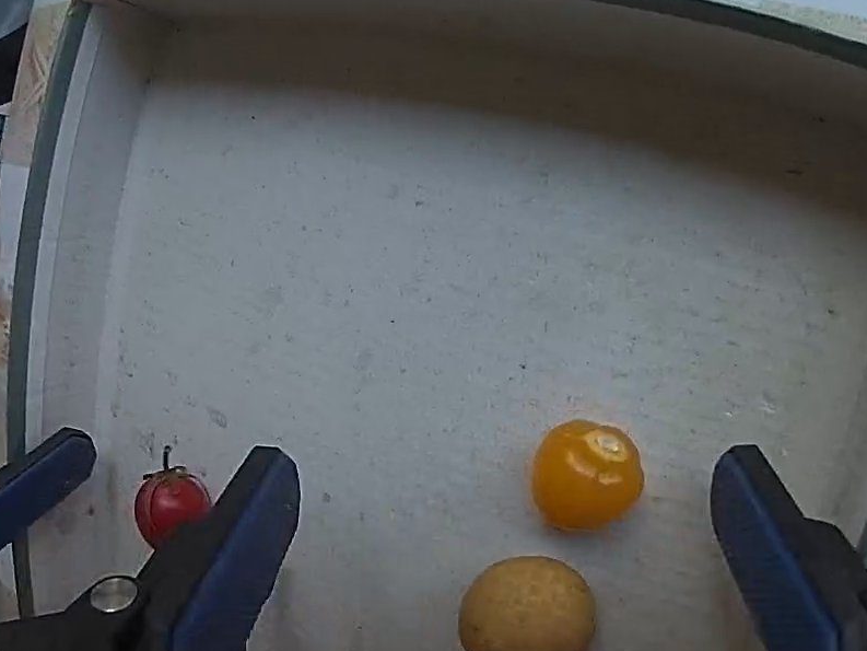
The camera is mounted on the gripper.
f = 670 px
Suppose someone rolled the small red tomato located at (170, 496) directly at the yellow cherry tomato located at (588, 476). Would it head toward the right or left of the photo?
right
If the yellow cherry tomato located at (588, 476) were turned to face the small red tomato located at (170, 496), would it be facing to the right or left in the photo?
left
